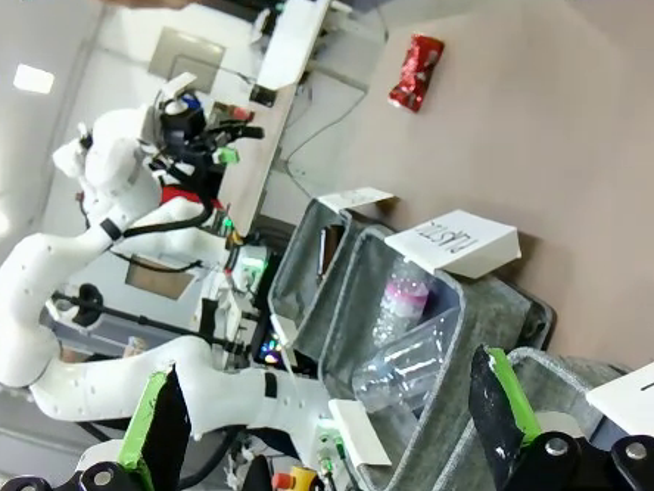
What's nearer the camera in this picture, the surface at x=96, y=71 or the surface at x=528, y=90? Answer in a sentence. The surface at x=96, y=71 and the surface at x=528, y=90 differ in depth, and the closer of them is the surface at x=528, y=90.
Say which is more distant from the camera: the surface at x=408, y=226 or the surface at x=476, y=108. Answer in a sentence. Ranking the surface at x=408, y=226 and the surface at x=476, y=108 by depth, the farther comes out as the surface at x=408, y=226.
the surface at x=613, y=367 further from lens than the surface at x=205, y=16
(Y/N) N.
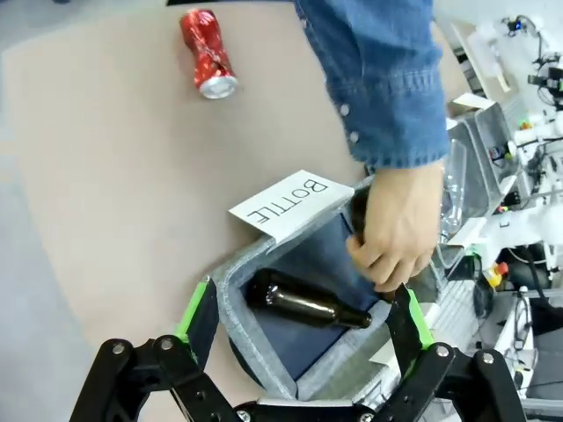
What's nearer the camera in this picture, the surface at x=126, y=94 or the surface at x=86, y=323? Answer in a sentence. The surface at x=126, y=94 and the surface at x=86, y=323 differ in depth, and the closer of them is the surface at x=86, y=323.
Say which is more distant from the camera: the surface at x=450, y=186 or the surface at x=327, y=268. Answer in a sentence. Ranking the surface at x=450, y=186 and the surface at x=327, y=268 by depth, the farther comes out as the surface at x=450, y=186.
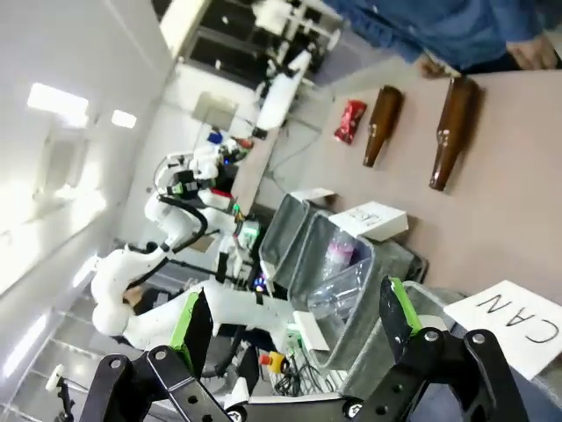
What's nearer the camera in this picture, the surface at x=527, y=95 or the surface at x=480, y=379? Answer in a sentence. The surface at x=527, y=95 and the surface at x=480, y=379 differ in depth, and the closer of them is the surface at x=480, y=379.
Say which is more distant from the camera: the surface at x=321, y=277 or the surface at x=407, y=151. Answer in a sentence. Ranking the surface at x=321, y=277 and the surface at x=407, y=151 by depth, the farther comes out as the surface at x=321, y=277.
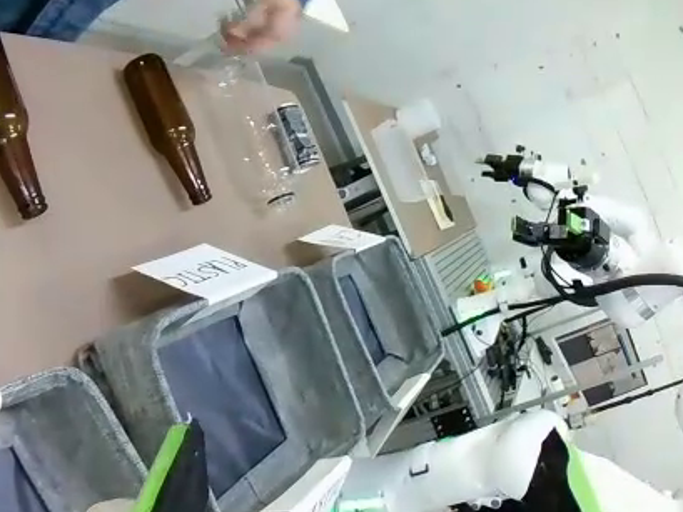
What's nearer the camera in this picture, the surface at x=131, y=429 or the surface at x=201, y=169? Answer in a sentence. The surface at x=131, y=429 and the surface at x=201, y=169 differ in depth, and the closer of them is the surface at x=131, y=429.
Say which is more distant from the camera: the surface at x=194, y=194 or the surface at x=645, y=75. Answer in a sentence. Ranking the surface at x=194, y=194 and the surface at x=645, y=75 by depth, the farther comes out as the surface at x=645, y=75.
